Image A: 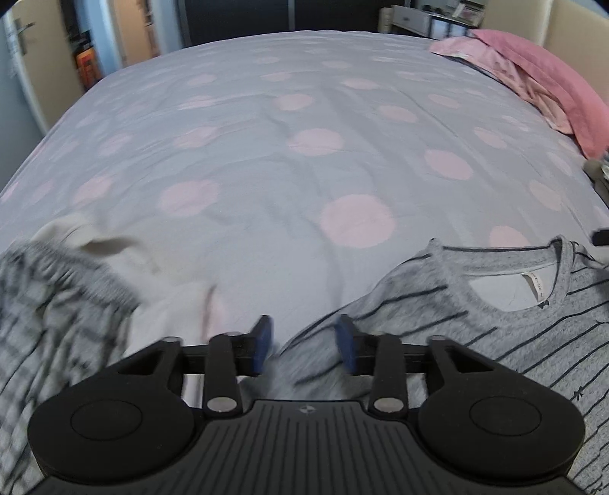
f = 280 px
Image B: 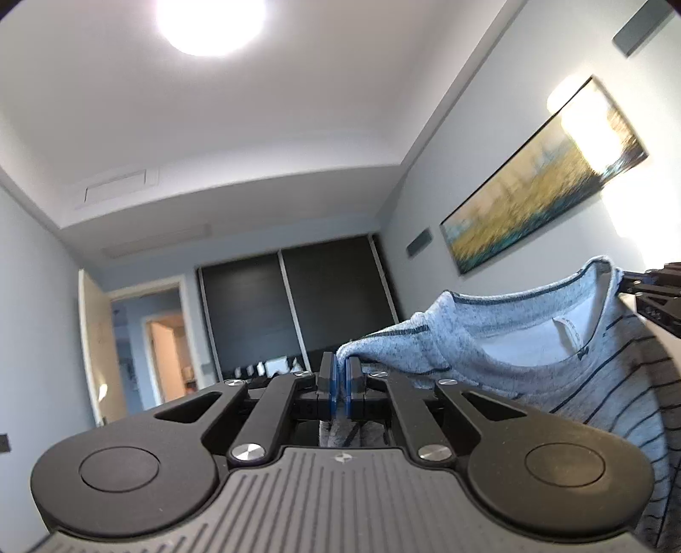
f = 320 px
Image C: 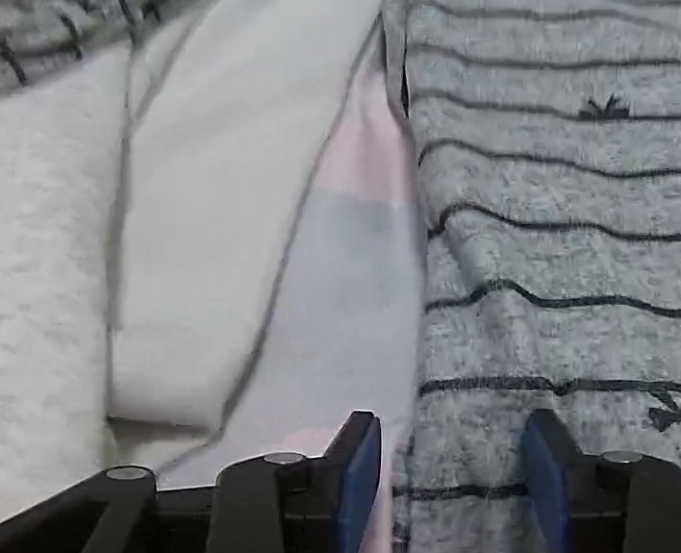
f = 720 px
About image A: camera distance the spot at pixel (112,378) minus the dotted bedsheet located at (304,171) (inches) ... -9.5
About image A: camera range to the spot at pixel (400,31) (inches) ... 43.8
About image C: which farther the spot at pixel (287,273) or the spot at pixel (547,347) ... spot at pixel (287,273)
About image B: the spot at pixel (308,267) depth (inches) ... 104.9
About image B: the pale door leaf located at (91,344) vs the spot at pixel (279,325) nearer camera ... pale door leaf located at (91,344)
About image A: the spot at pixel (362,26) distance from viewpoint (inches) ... 49.0
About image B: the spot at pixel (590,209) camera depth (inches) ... 39.1
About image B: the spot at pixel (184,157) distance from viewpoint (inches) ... 74.2
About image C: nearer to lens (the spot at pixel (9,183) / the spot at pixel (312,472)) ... spot at pixel (312,472)
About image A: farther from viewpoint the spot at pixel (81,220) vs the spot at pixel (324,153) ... spot at pixel (324,153)
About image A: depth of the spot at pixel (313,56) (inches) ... 23.1
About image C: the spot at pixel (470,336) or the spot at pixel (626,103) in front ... spot at pixel (470,336)
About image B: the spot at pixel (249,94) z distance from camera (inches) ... 63.1
